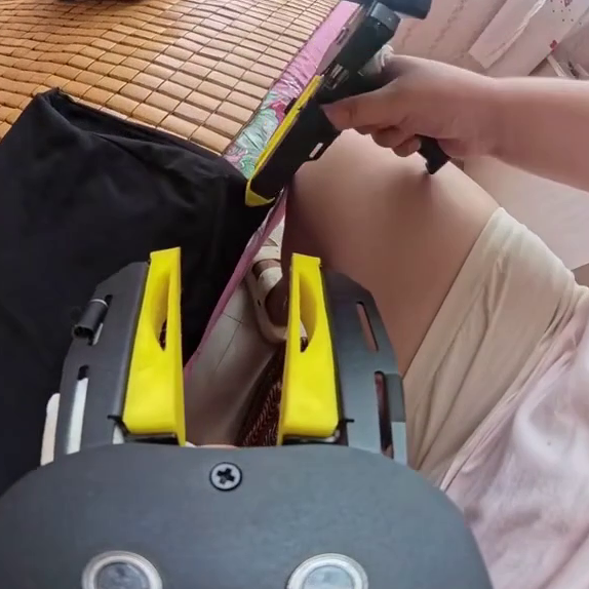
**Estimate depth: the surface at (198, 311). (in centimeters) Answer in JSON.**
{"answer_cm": 23.7}

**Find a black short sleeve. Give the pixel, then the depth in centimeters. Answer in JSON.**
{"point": [49, 280], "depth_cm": 18.6}

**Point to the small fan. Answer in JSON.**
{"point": null}

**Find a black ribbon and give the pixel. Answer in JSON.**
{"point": null}

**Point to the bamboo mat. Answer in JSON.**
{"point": [151, 45]}

